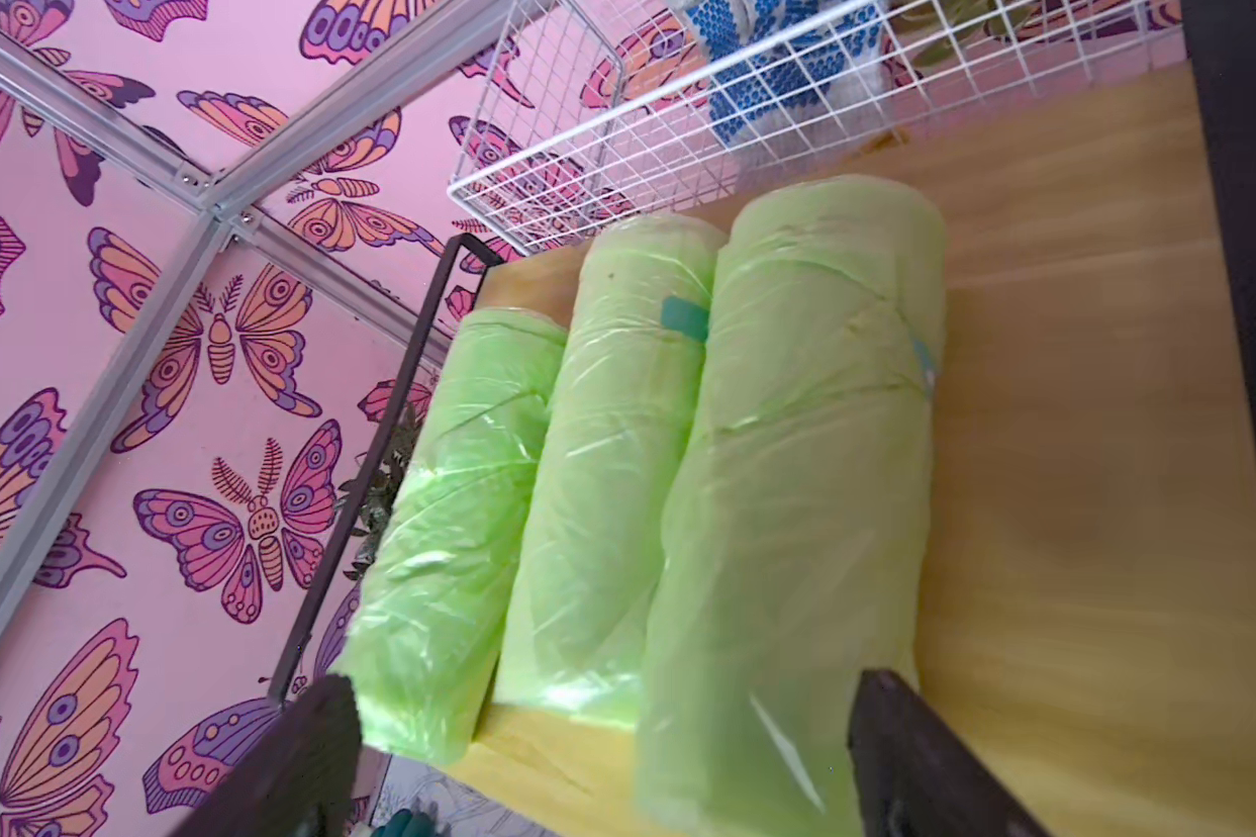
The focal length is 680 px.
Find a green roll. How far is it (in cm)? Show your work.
Position in the image: (634, 356)
Opposite edges: (563, 713), (656, 217)
Apparent size = sqrt((656 - 563)^2 + (713 - 217)^2) = 505 px
Real size: about 12.9 cm
Distance from the camera = focal length * real size / apparent size = 680 * 12.9 / 505 = 17.4 cm
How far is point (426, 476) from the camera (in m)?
0.22
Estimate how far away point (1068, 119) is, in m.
0.18
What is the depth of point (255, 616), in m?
0.72
